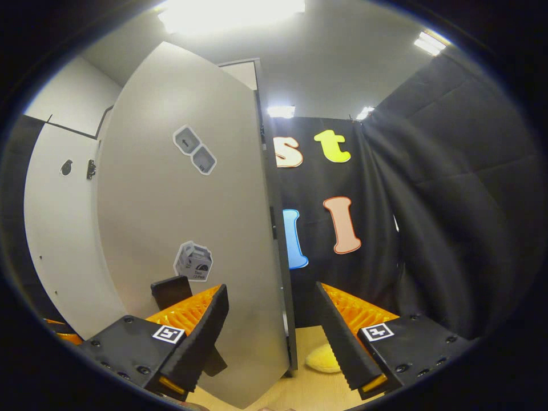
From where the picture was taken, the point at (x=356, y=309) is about 9.0 cm away.
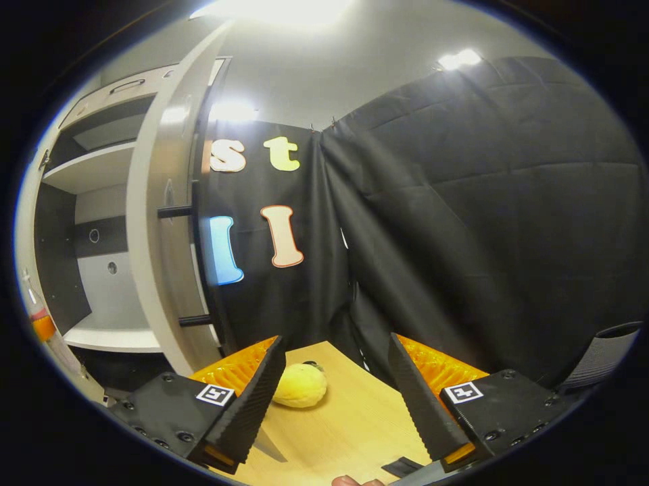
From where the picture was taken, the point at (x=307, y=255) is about 102.8 cm away.
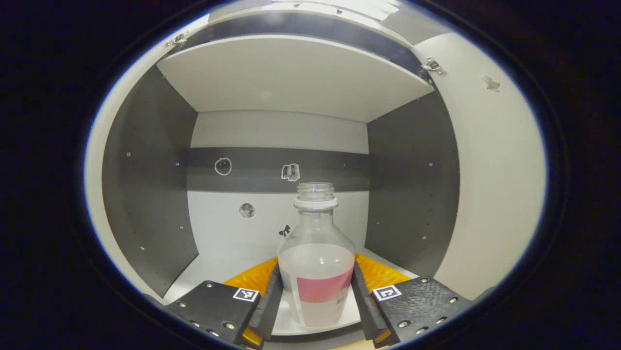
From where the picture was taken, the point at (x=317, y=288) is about 8.0 cm away.
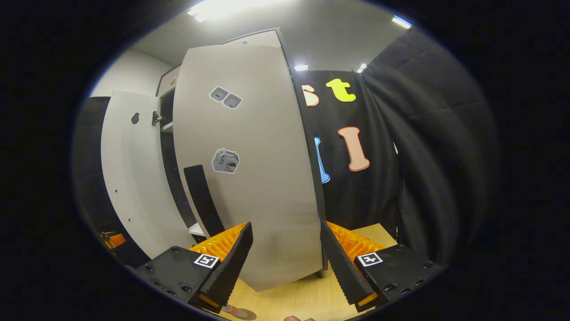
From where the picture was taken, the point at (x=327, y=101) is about 83.9 cm away.
